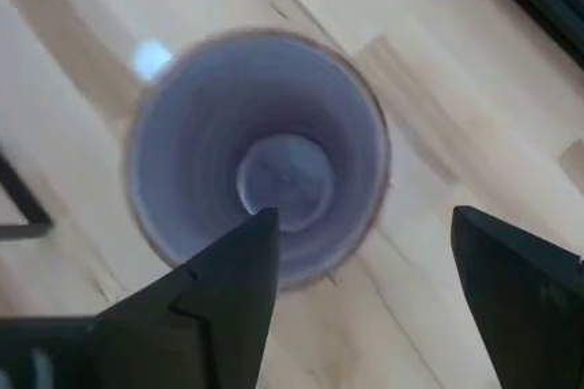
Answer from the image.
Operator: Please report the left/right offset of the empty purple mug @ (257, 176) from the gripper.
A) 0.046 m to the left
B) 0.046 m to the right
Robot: A
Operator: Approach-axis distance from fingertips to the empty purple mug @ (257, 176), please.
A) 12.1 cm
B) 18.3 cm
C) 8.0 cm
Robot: A
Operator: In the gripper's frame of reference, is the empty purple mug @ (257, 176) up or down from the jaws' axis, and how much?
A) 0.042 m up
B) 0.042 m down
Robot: B
